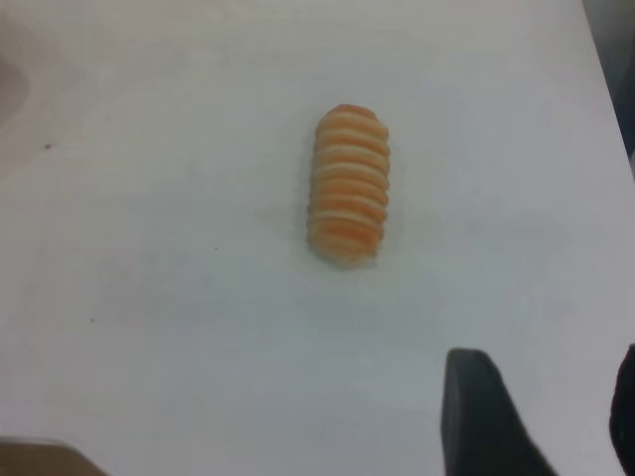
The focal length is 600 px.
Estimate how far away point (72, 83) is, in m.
0.546
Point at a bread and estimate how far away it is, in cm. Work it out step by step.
Position in the image: (351, 166)
Endpoints: (312, 181), (387, 187)
Size in the image = √((387 − 312)² + (187 − 181)²) = 75 px
True size ≈ 5.9 cm
Distance = focal length × true size ÷ size in the image = 600 × 5.9 ÷ 75 = 47.2 cm
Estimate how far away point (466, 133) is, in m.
0.543
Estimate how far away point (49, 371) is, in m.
0.415
